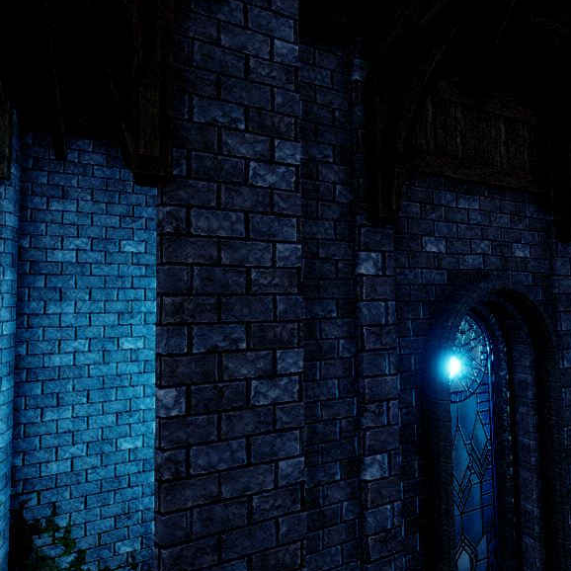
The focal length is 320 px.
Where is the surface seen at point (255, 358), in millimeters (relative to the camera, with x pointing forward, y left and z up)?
(2193, 208, -505)

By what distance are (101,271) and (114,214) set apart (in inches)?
36.3

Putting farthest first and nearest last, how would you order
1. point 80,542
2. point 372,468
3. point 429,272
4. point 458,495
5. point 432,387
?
point 80,542 → point 458,495 → point 429,272 → point 432,387 → point 372,468

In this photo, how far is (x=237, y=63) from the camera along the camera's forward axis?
7.53 feet

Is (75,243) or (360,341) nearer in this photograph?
(360,341)

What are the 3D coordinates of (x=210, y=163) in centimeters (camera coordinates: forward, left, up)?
(218, 51, 83)

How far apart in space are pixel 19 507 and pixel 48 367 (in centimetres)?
193

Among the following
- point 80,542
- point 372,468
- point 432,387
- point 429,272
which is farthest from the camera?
point 80,542

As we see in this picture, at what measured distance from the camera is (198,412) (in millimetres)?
2041

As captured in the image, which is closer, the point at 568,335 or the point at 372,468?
the point at 372,468

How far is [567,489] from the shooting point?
3891 millimetres

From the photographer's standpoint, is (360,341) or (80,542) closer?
(360,341)

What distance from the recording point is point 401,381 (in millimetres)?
3201

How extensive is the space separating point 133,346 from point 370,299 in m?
3.92

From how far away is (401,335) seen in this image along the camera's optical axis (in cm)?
324

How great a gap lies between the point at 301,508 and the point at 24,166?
18.9 feet

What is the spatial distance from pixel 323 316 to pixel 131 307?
356cm

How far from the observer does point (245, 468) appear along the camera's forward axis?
2.12 metres

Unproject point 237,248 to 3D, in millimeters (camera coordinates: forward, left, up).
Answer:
(2204, 331, 255)

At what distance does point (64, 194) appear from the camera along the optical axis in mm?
4916

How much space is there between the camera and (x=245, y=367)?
2.17 metres

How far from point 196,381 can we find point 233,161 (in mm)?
1518

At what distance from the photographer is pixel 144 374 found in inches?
201
